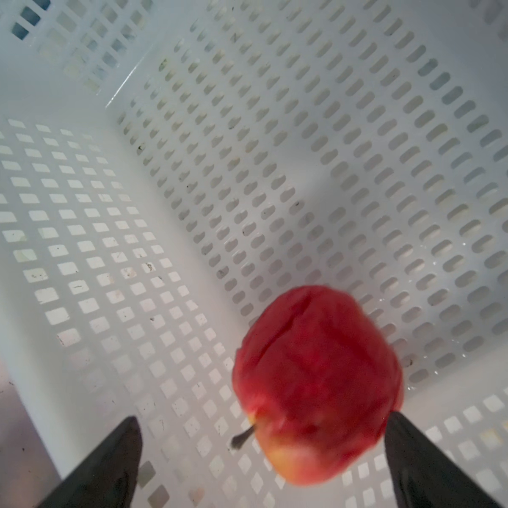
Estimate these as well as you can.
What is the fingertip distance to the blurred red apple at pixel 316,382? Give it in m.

Roughly 0.04 metres

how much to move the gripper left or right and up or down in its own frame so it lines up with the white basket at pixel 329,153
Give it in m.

0.04 metres right, 0.07 metres up

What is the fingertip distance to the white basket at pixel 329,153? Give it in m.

Roughly 0.14 metres

